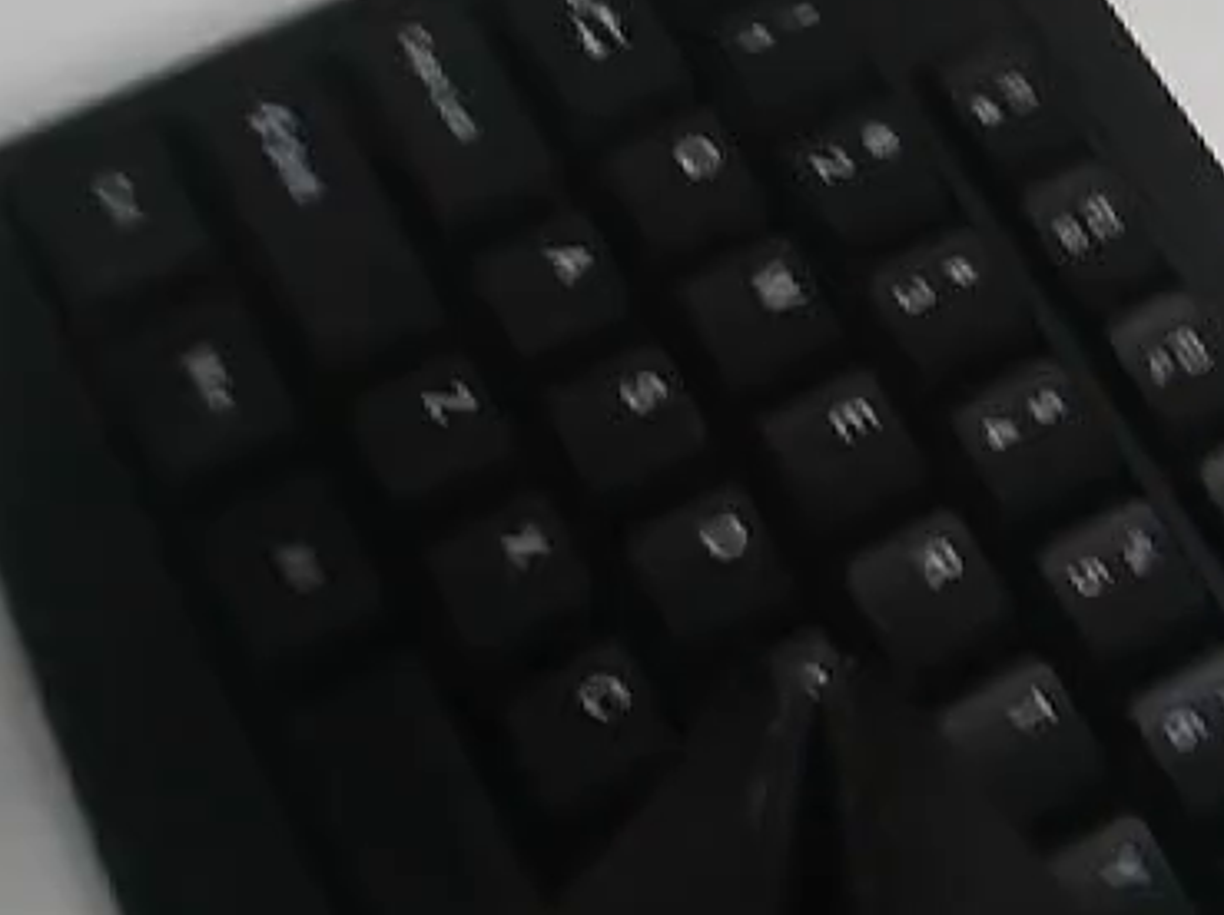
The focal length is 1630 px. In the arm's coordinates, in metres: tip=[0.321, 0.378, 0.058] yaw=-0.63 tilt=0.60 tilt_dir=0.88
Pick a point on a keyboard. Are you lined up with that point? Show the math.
Keyboard: pixel (721, 270)
Spot straight below the gripper: (775, 855)
Error right in the picture ≈ -0.007 m
Error up in the picture ≈ 0.063 m
Picture right, in the arm's axes = (cos(yaw), sin(yaw)) = (cos(-0.63), sin(-0.63)) = (0.808, -0.589)
Picture up, in the arm's axes = (-sin(yaw), cos(yaw)) = (0.589, 0.808)
Move = error right × picture right + error up × picture up = -0.007 × (0.808, -0.589) + 0.063 × (0.589, 0.808) = (0.031, 0.055) m
Goal = tip + move = (0.321, 0.378) + (0.031, 0.055) = (0.352, 0.433) m
Length of the move = √(0.031² + 0.055²) = 0.063 m
Lined up (within 0.02 m)? 0.063 ≥ 0.02, so no
